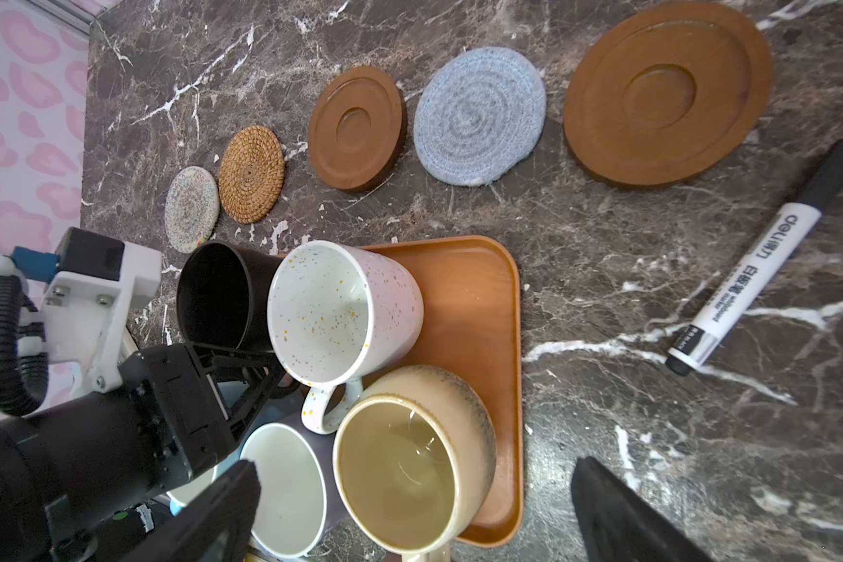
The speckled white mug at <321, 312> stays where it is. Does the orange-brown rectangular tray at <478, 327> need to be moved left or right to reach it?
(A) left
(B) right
A
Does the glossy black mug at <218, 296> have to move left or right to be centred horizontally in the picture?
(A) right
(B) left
A
